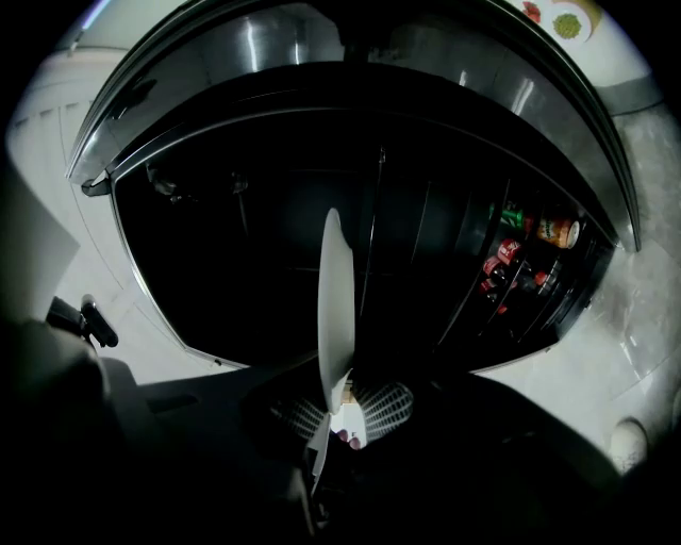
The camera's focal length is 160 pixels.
Input: Report the point-to-point distance between the point at (318, 193) and the point at (368, 236). (in mm) Leave out the unit.
Output: 166
Input: how far away is the point at (397, 231) from the camera in this shot
(in mm) Leave out the unit.
Output: 401
Input: Looking at this photo, is the point at (318, 193) or the point at (383, 158) farther from where the picture was taken?
Output: point at (318, 193)
Input: The point at (317, 188) is how far from the camera? (in mm) Leave out the unit.
Output: 356
